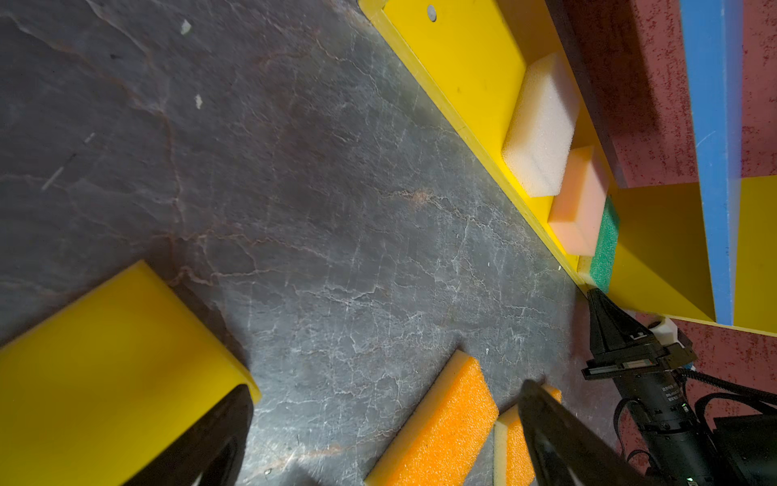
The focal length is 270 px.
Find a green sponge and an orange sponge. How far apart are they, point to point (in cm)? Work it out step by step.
Green sponge: at (595, 267), depth ≈ 36.5 cm
Orange sponge: at (514, 441), depth ≈ 27.2 cm
Offset in the image plane ≈ 21.5 cm
Depth offset = 36.5 − 27.2 = 9.3 cm
Total distance = √(offset in the image plane² + depth offset²) = √(21.5² + 9.3²) = 23.4 cm
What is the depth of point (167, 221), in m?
0.118
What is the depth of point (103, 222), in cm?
10.7
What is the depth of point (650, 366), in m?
0.305
